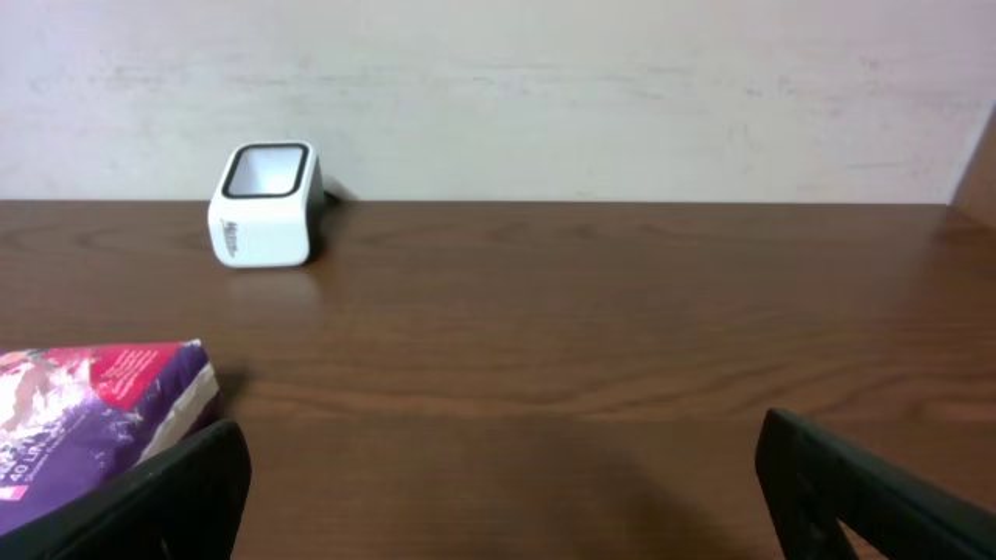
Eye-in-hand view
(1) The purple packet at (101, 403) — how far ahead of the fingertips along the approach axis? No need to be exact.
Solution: Roughly 13 cm.
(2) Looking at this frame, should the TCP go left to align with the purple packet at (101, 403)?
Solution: Yep.
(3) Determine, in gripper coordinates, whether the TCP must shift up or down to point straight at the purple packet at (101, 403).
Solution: Down.
